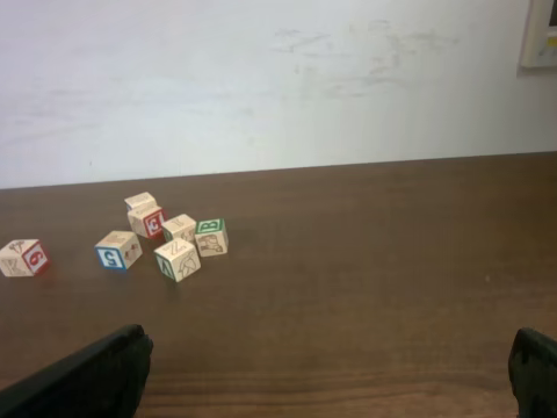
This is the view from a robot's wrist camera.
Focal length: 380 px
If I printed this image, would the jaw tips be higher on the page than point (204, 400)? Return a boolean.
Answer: true
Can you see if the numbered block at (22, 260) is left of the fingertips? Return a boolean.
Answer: true
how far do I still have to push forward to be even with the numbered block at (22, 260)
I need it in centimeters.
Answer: 26.4 cm
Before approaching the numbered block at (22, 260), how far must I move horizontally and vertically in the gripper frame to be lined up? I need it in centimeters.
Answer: left by 32.7 cm and down by 14.5 cm
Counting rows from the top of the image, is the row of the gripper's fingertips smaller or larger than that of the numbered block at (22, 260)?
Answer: larger
